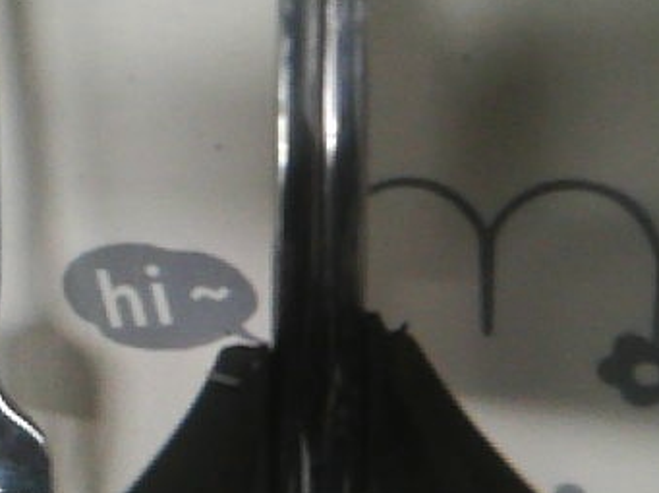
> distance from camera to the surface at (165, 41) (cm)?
13.0 cm
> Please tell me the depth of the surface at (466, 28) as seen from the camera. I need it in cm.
12.0 cm
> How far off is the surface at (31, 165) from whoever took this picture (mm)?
143 mm
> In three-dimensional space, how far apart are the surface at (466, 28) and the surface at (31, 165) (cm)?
6.8 cm
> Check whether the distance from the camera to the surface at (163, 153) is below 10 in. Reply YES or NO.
YES
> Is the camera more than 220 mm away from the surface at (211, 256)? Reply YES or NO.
NO
